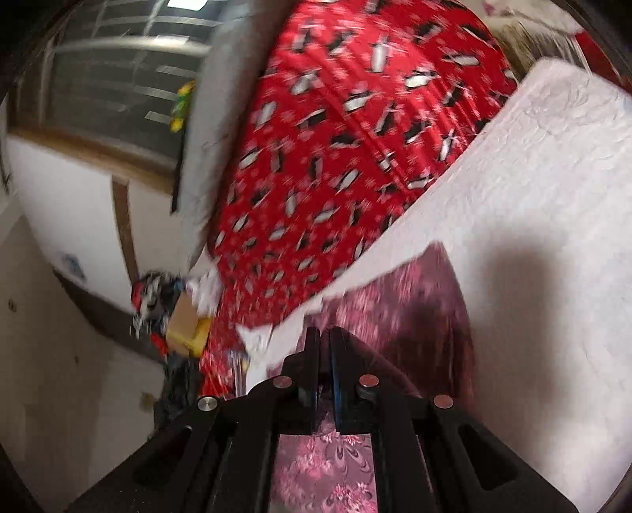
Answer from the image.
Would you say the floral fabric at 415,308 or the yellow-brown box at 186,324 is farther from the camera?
yellow-brown box

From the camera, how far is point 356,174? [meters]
0.368

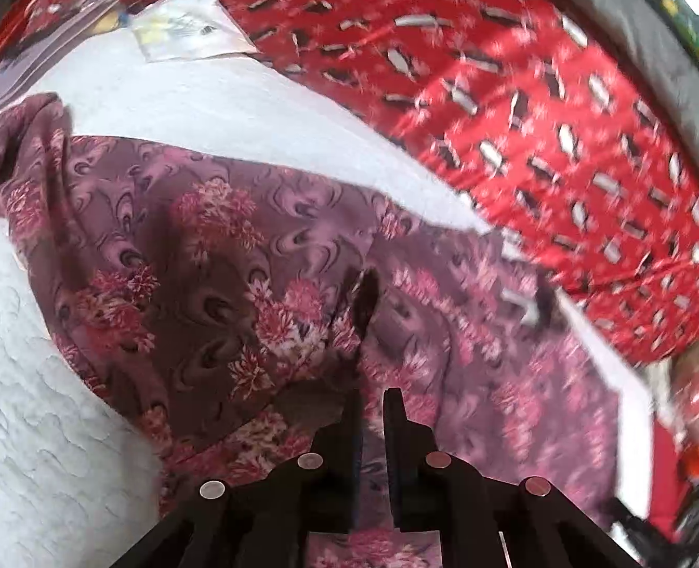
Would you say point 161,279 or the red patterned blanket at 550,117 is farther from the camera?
red patterned blanket at 550,117

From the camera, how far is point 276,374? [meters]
0.148

